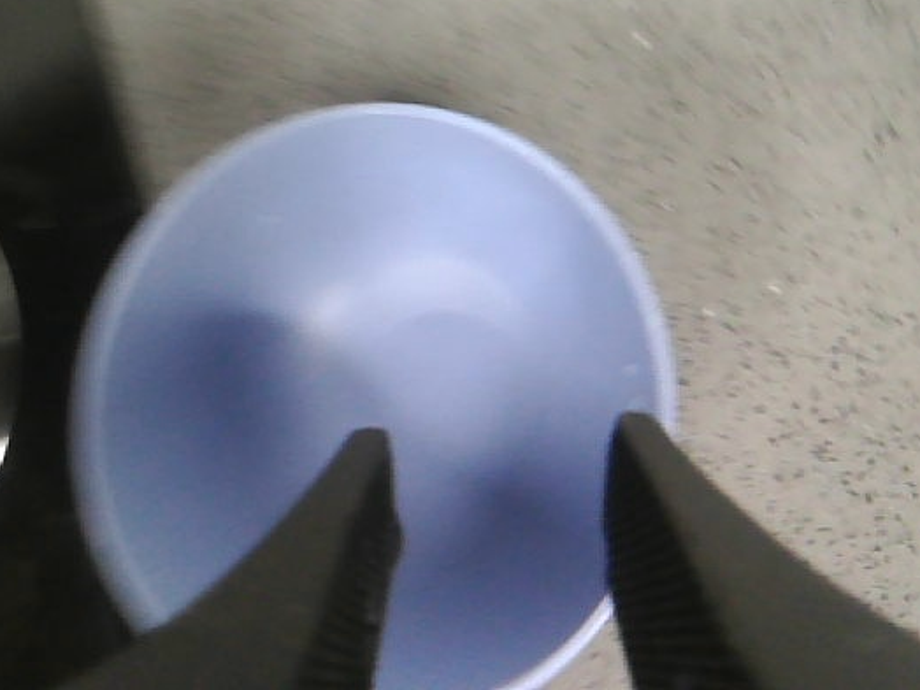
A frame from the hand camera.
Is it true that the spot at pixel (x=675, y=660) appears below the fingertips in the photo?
Yes.
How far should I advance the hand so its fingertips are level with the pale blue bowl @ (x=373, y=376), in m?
0.145 metres.
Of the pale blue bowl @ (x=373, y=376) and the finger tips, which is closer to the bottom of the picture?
The finger tips.
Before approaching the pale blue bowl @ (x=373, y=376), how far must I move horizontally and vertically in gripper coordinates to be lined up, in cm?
Left by 4.0 centimetres and down by 6.4 centimetres.
